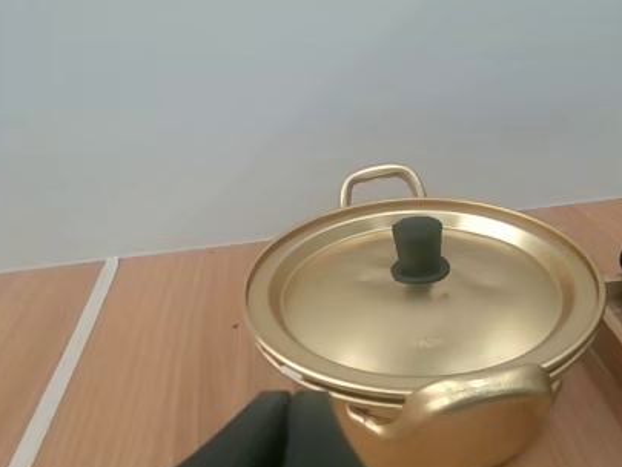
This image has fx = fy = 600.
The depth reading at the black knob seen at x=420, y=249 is 270 millimetres.
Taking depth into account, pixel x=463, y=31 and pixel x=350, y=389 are 308 millimetres apart.
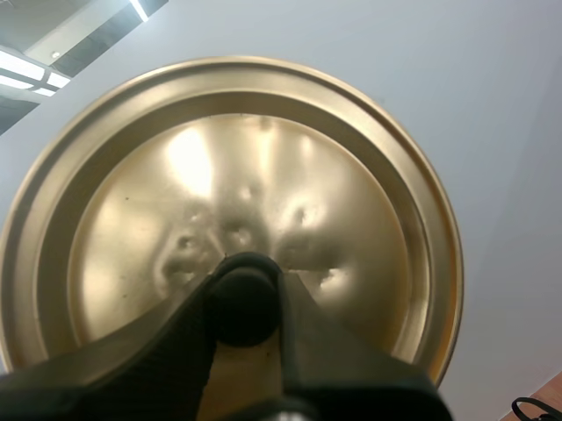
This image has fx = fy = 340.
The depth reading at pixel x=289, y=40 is 377 millimetres.
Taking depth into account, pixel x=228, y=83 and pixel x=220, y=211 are 60 millimetres apart.
